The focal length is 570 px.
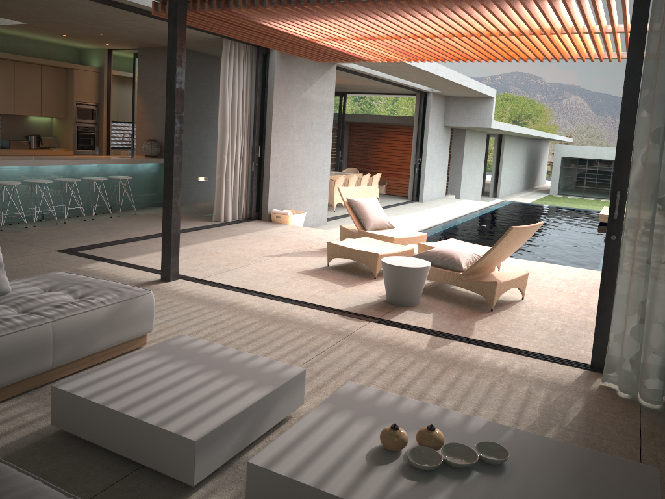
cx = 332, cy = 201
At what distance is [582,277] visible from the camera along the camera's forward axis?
705cm

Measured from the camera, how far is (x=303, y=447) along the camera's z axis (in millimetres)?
2359

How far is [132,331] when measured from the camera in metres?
3.79

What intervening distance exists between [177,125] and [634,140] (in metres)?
3.89

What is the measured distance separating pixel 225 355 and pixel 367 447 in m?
1.17

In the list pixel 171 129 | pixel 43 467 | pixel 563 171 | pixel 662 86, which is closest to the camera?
pixel 43 467

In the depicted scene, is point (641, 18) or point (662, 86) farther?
point (641, 18)

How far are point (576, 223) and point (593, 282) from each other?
8.37 meters

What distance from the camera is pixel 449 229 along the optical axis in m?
12.4

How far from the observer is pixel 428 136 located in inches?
669

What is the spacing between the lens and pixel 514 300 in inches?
229

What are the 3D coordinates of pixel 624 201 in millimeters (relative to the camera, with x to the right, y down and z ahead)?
(1993, -1, 3917)

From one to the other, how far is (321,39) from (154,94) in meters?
4.65

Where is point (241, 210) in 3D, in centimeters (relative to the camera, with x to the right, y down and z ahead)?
(-156, 15, 981)

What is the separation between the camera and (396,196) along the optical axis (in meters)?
18.2

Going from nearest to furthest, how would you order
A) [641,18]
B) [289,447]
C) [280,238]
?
[289,447] < [641,18] < [280,238]

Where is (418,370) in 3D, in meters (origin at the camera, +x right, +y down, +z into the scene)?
(0.58, 1.14, 3.85)

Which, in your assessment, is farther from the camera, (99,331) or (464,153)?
(464,153)

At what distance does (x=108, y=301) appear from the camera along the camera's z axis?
363 cm

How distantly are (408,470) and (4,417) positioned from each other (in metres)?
2.08

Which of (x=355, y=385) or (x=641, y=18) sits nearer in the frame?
(x=355, y=385)

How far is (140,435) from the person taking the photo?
2504 millimetres

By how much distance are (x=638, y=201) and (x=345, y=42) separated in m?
4.86
